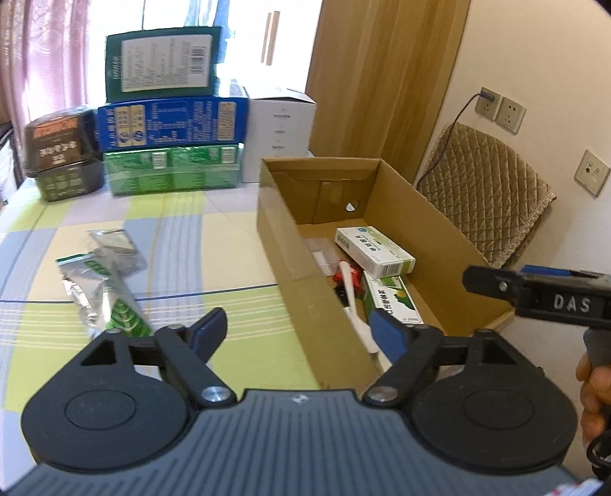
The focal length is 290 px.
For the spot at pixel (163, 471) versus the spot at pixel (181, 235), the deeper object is the spot at pixel (181, 235).
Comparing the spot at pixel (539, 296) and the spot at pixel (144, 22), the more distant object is the spot at pixel (144, 22).
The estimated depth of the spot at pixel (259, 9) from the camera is 88.6 cm.
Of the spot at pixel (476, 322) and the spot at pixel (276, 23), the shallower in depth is the spot at pixel (476, 322).
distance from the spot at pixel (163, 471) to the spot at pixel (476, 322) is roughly 36.6 cm
